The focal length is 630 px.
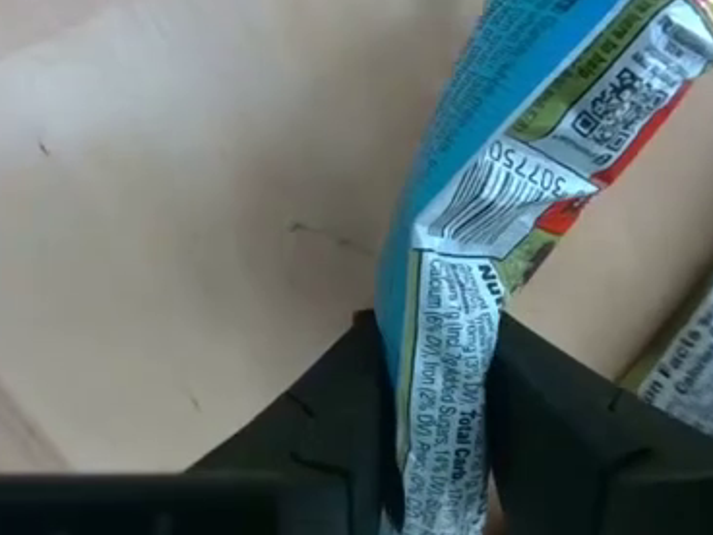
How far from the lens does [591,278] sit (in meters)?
0.124

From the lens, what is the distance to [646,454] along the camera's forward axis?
6.1 centimetres

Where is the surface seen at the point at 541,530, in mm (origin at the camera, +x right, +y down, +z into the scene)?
(23, 33, 79)

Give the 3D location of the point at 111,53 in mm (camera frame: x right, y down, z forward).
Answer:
(-39, -35, 102)

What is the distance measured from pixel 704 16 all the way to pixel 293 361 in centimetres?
8.9

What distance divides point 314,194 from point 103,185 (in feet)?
0.118

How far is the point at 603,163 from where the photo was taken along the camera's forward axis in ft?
0.278

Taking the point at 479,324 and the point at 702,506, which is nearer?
the point at 702,506

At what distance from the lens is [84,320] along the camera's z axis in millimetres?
117

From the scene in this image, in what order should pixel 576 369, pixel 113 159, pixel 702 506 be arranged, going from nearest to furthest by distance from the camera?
1. pixel 702 506
2. pixel 576 369
3. pixel 113 159

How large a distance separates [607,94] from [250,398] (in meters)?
0.086

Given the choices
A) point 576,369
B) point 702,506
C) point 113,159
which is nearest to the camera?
point 702,506

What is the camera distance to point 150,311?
118mm

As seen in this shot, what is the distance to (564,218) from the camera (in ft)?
0.295

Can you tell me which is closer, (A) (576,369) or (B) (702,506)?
(B) (702,506)

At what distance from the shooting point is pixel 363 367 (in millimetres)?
82

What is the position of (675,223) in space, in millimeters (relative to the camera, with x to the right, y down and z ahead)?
(63, -9, 122)

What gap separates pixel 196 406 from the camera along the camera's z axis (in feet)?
0.411

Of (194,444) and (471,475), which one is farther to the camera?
(194,444)

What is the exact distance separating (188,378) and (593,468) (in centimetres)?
8.2

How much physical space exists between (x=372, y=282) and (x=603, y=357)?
0.052 meters

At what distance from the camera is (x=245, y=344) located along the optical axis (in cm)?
12.2

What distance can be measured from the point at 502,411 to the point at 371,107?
0.055 m
